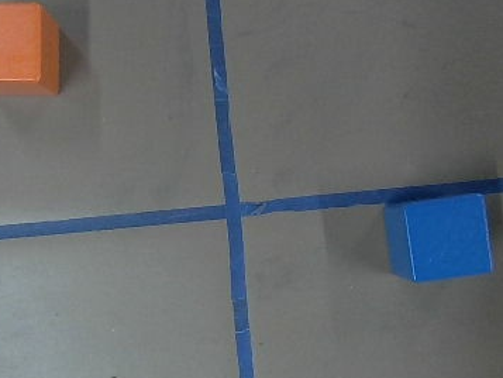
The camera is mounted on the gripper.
the blue block grip opening (inches):
2.3
